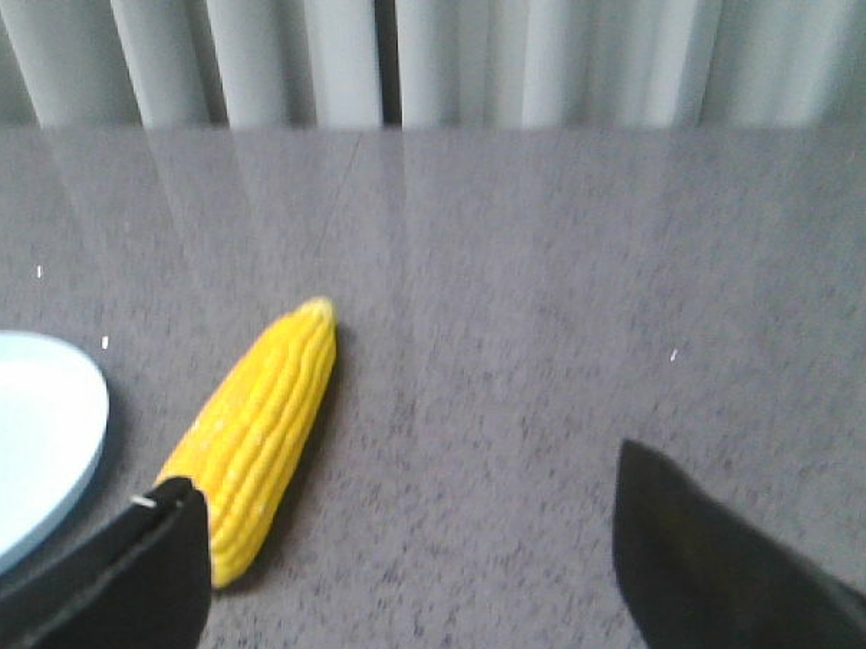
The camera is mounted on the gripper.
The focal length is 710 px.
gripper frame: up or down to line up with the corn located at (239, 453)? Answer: down
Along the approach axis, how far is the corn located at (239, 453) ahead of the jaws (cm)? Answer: 16.2
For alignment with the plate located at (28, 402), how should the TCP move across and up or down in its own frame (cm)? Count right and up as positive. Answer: -20.7, -10.2
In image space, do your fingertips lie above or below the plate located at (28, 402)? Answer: below
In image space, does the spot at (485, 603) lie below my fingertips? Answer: yes
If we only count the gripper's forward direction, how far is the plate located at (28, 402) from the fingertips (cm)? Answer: 24.7
